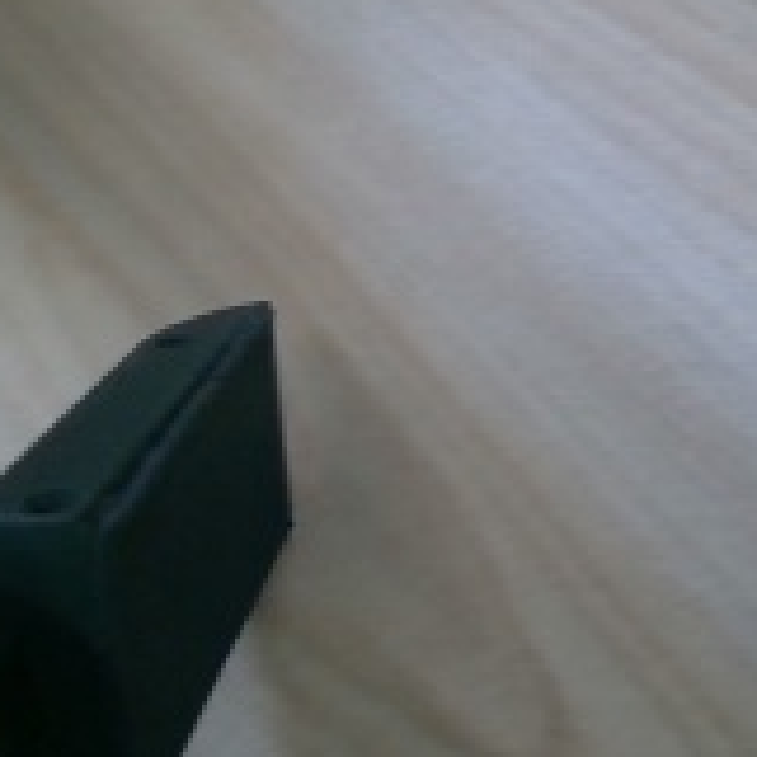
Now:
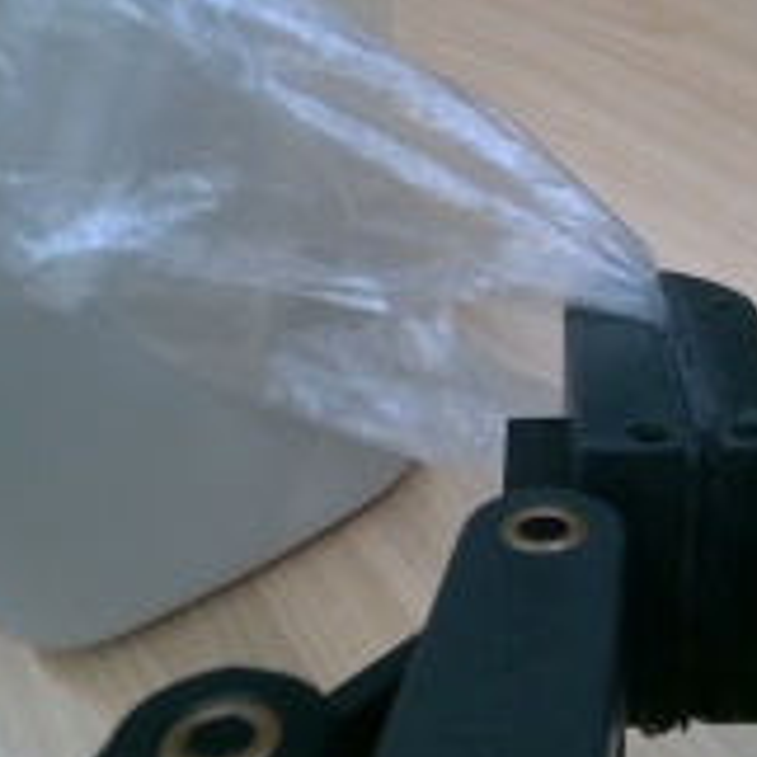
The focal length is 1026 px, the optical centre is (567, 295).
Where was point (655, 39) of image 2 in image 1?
out of view
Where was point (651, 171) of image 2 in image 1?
out of view
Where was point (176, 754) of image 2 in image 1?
on the gripper
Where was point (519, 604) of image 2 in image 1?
on the gripper
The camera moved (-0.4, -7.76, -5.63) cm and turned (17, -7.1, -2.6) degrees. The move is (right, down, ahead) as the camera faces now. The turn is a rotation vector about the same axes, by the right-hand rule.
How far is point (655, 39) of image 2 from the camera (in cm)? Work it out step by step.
Same point in image 1: out of view, so can't triangulate
Depth by eye ≈ 35.9 cm
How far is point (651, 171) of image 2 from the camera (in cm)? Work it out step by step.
Same point in image 1: out of view, so can't triangulate
Depth by eye ≈ 30.9 cm
